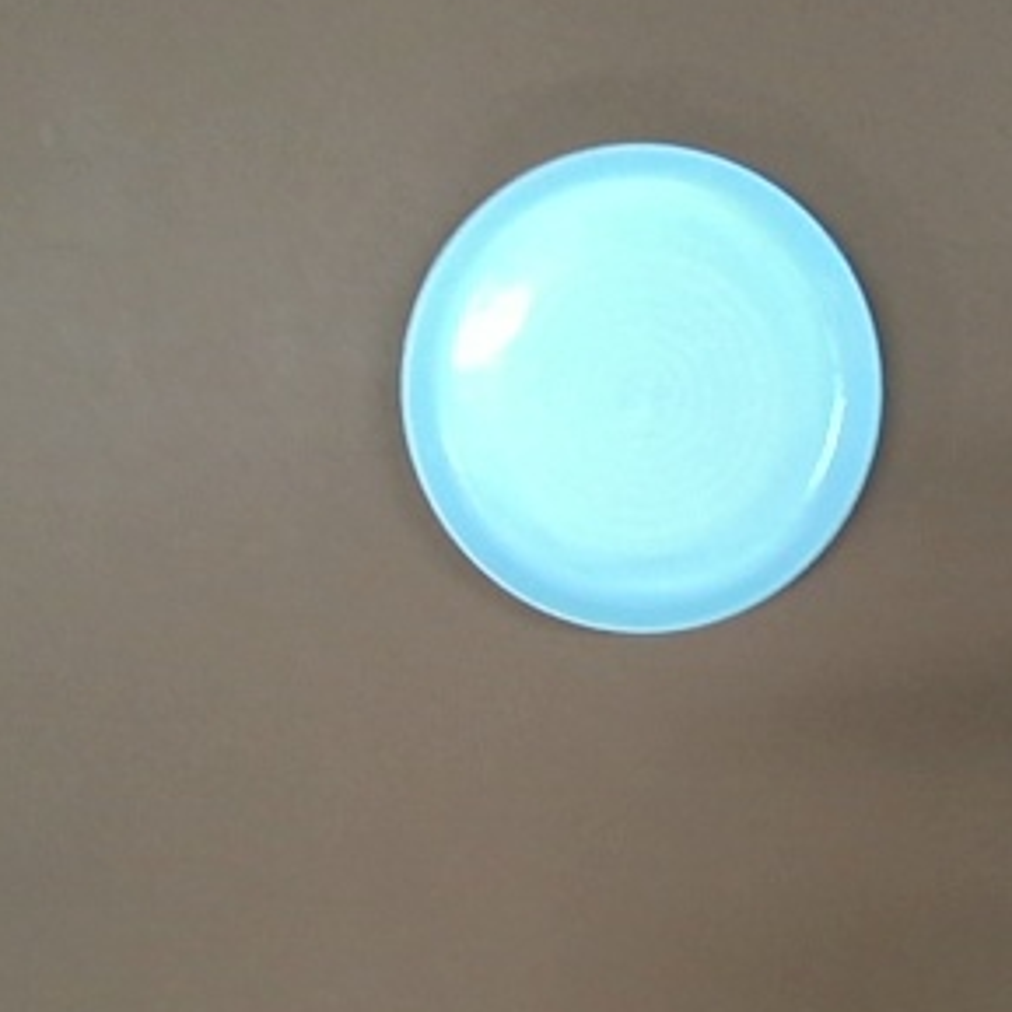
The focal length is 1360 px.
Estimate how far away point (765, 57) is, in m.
0.515
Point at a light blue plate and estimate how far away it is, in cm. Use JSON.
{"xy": [642, 383], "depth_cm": 53.7}
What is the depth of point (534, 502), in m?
0.547
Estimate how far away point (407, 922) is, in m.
0.599
